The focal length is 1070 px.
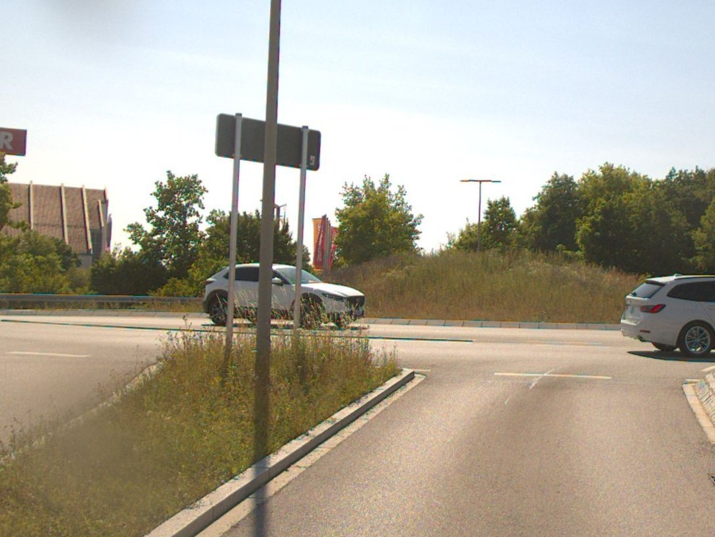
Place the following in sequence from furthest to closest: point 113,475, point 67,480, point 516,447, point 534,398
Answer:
point 534,398, point 516,447, point 113,475, point 67,480

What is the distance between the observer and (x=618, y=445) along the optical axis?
893 centimetres

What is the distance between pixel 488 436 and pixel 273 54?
5269mm

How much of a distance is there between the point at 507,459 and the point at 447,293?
29001mm

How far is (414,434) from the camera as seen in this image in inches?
369

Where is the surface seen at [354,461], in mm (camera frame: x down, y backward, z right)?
(1378, -8050, -20)

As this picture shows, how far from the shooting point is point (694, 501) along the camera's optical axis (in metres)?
6.79

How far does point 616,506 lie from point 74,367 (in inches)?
389

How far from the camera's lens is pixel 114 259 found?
2839 inches

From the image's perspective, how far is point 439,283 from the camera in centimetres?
3889

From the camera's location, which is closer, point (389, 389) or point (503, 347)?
point (389, 389)

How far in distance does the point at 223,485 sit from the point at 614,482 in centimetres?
273

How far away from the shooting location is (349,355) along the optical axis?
40.1ft

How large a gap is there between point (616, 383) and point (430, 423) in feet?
14.8

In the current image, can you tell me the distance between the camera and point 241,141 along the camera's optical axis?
43.9 feet

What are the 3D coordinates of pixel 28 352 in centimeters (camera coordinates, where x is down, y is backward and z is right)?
(123, -1707, -501)

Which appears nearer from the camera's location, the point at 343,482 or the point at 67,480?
the point at 67,480

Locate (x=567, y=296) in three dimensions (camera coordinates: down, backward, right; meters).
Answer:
(0.90, -35.03, 6.96)

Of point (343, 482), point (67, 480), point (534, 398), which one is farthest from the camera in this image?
point (534, 398)

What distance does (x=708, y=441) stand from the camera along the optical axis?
8.95 meters

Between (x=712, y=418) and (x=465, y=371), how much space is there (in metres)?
4.80

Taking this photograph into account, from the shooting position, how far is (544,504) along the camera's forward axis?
22.0 ft

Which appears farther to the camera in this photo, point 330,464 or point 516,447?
point 516,447
